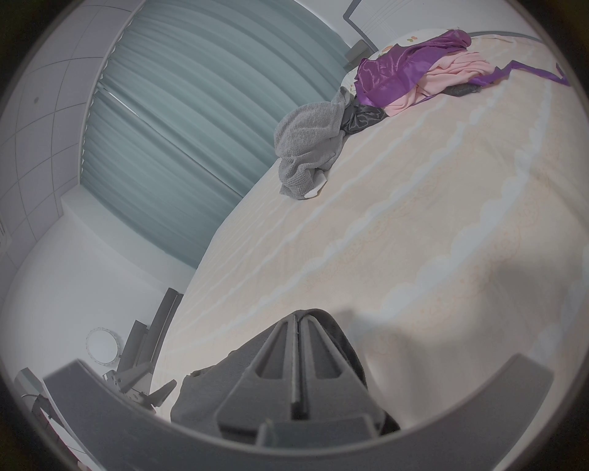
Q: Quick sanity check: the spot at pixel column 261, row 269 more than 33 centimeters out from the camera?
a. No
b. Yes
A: a
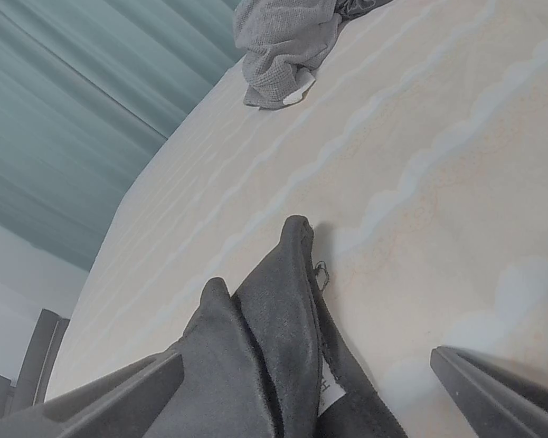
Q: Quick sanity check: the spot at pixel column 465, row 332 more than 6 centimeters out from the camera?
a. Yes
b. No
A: a
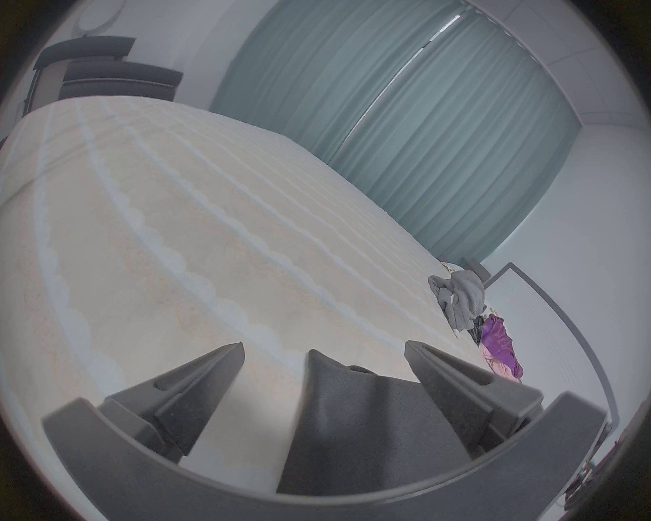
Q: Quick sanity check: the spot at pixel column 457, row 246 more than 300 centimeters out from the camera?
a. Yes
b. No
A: b
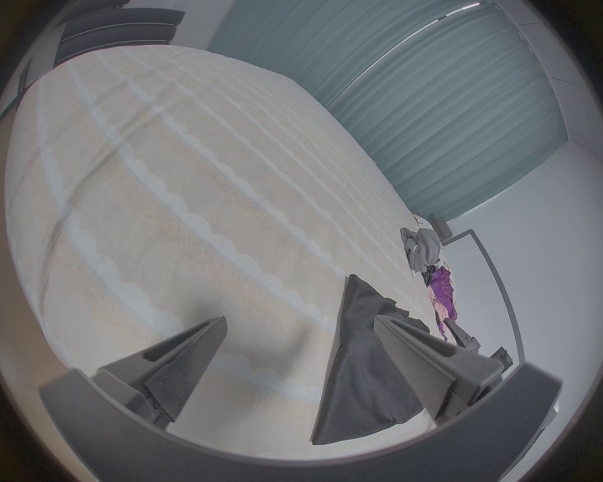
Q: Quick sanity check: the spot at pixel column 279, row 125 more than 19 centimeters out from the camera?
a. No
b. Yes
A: b
